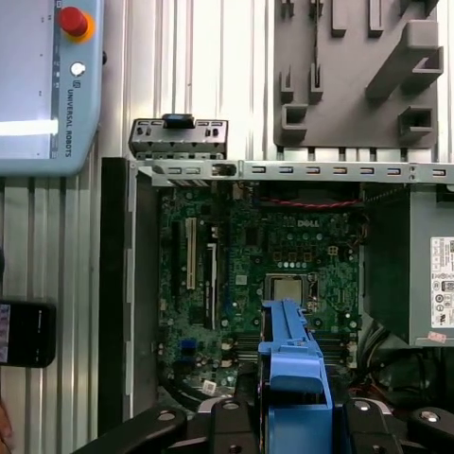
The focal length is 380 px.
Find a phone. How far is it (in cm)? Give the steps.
Pixel: (7, 333)
Endpoints: (7, 364), (11, 301)
Apparent size = √((11 − 7)² + (364 − 301)²) = 63 px
Actual size ≈ 7.8 cm
Depth = focal length × actual size / apparent size = 380 × 7.8 / 63 = 47.0 cm
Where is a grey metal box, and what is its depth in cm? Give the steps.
Pixel: (412, 215)
Endpoints: (433, 345), (436, 189)
Apparent size = √((436 − 433)² + (345 − 189)²) = 156 px
Actual size ≈ 13.3 cm
Depth = focal length × actual size / apparent size = 380 × 13.3 / 156 = 32.4 cm
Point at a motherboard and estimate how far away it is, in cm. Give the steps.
Pixel: (240, 250)
Endpoints: (161, 290), (361, 293)
Apparent size = √((361 − 161)² + (293 − 290)²) = 200 px
Actual size ≈ 24.5 cm
Depth = focal length × actual size / apparent size = 380 × 24.5 / 200 = 46.5 cm
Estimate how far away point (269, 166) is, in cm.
30.4
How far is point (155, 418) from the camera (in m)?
0.102
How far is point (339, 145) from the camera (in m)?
0.471
